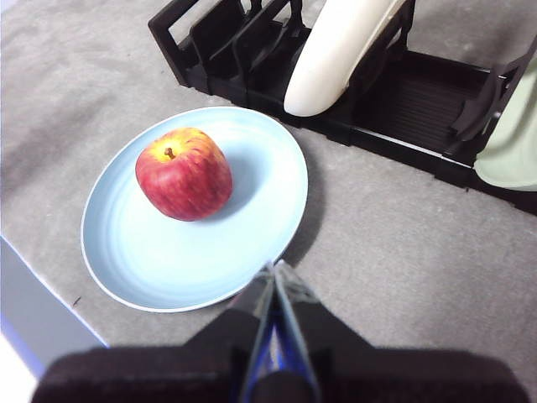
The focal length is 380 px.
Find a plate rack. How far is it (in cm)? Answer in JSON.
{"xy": [419, 101], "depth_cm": 34.3}
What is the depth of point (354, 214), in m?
0.305
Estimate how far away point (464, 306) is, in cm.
25.2
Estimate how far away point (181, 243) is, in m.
0.319
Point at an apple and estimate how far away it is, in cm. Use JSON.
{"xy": [183, 174], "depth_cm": 27.5}
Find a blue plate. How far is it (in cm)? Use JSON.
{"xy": [252, 227], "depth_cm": 31.1}
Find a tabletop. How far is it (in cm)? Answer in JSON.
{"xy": [403, 243], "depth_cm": 28.3}
